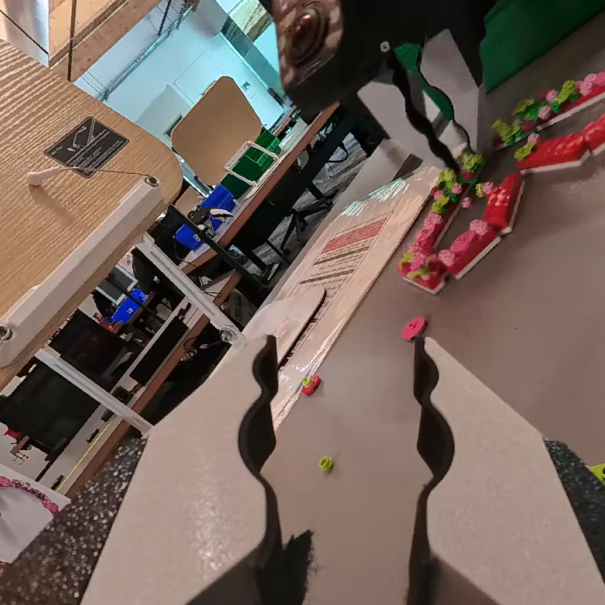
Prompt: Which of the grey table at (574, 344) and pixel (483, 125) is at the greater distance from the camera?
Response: Pixel (483, 125)

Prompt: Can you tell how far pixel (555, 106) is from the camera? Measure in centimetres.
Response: 31.7 cm

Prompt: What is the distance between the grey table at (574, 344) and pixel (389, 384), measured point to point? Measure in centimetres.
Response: 10.2 cm

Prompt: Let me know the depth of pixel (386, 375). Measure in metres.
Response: 0.261 m

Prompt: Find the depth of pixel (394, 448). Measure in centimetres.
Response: 21.0 cm

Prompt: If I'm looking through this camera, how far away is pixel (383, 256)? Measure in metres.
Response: 0.394 m

